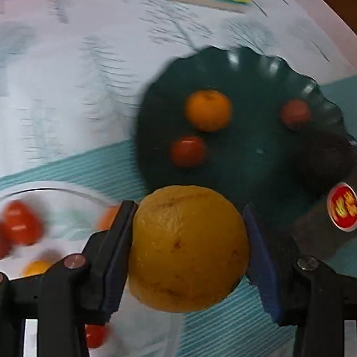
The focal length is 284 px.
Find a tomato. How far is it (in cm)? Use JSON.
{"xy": [187, 150], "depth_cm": 22.8}
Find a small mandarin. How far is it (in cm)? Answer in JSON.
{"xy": [208, 109], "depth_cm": 24.4}
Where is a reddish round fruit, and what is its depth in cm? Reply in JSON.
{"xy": [295, 113], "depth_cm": 27.5}
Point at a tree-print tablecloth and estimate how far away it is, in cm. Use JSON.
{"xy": [3, 65], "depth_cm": 25.9}
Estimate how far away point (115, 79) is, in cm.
28.2
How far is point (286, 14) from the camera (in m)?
0.43
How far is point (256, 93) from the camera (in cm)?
30.4
